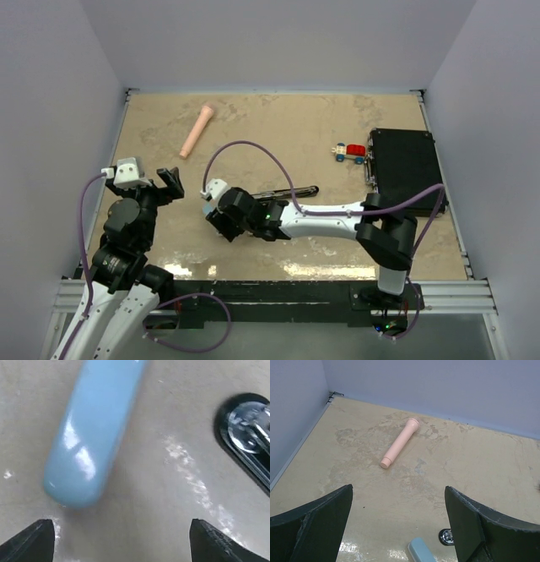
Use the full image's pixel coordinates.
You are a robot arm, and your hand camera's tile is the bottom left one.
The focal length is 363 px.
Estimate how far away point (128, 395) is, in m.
0.17
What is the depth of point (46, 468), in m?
0.16
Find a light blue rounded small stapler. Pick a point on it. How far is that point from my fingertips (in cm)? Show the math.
Where the fingertips would meet: pixel (121, 527), depth ≈ 14.9 cm
Light blue rounded small stapler: pixel (98, 400), depth ≈ 16.5 cm
Forward = object depth - fingertip depth = 16.5 - 14.9 = 1.6 cm
Right of the fingertips ≈ -1.1 cm
Down from the fingertips ≈ -5.6 cm
Total distance = √(forward² + right² + down²) = √(1.6² + (-1.1)² + (-5.6)²) = 5.9 cm
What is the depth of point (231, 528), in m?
0.21
